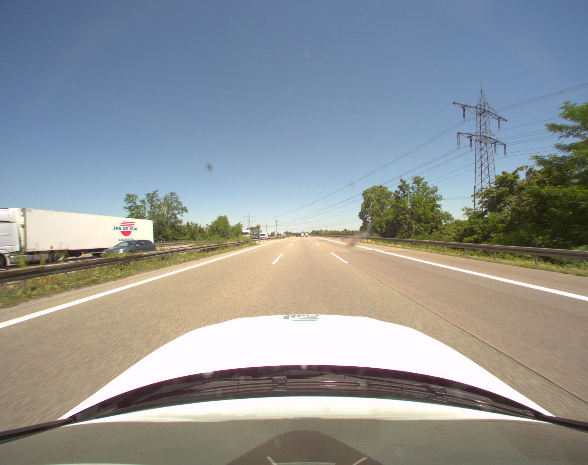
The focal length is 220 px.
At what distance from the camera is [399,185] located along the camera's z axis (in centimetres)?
3242

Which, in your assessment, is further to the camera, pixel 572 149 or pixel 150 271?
pixel 572 149

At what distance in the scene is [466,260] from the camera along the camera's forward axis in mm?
11028

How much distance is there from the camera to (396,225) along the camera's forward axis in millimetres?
33767

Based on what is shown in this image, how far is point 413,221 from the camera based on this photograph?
93.6 feet

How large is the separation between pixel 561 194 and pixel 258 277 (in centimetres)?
1503

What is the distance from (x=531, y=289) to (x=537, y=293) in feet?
1.67

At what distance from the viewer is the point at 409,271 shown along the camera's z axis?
27.4 feet

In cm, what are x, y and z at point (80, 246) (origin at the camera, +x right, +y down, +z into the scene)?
(-1911, 132, 1935)

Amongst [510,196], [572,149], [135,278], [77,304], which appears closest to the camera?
[77,304]

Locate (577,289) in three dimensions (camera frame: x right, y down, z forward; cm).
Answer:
(697, 143, 548)

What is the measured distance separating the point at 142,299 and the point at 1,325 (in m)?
2.08

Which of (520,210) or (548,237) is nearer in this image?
(548,237)

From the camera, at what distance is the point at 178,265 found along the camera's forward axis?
1179 cm

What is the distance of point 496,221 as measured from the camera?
1668 cm

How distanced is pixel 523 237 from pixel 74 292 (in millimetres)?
20581

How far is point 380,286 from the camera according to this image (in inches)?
242

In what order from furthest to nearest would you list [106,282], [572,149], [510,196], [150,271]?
[510,196], [572,149], [150,271], [106,282]

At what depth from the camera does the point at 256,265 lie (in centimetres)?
1068

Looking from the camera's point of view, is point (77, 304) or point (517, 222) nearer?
point (77, 304)

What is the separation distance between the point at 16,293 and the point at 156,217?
162 feet

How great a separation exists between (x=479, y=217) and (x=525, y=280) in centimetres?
1408

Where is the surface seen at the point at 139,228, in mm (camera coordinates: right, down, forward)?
(-19215, -382, 26642)
